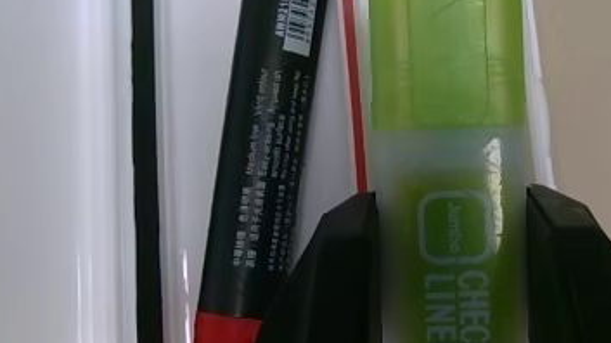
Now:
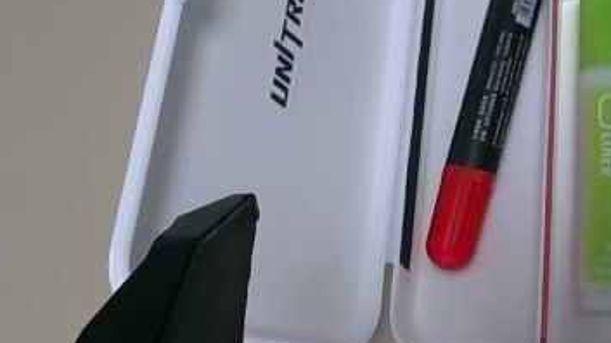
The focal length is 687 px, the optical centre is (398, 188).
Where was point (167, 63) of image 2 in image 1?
out of view
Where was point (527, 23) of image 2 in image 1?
[304, 48]
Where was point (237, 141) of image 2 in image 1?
out of view
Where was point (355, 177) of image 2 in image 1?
out of view
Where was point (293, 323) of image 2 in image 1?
out of view
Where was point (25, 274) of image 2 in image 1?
out of view
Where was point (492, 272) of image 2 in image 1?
out of view
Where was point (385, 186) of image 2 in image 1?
out of view
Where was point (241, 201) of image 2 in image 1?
on the gripper
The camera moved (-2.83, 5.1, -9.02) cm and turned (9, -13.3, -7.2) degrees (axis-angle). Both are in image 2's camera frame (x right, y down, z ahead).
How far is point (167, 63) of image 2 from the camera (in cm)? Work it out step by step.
In image 1: out of view, so can't triangulate
Estimated depth ≈ 18.5 cm
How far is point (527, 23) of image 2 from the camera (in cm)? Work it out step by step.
In image 1: (304, 48)
Lens distortion: small
With the camera's turn undone = (304, 48) rotated by (-9, 13.3, 7.2) degrees = (476, 158)
Parallax in y = 158 - 23 = 135 px
Pixels from centre = 158 - 188 = -30 px
Depth = (focal length × move down - pixels from centre × move ahead) / parallax = (687 × 5.1 - (-30) × (-9.02)) / 135 = (3503.7 - 270.6) / 135 = 3233.1 / 135 = 23.9 cm
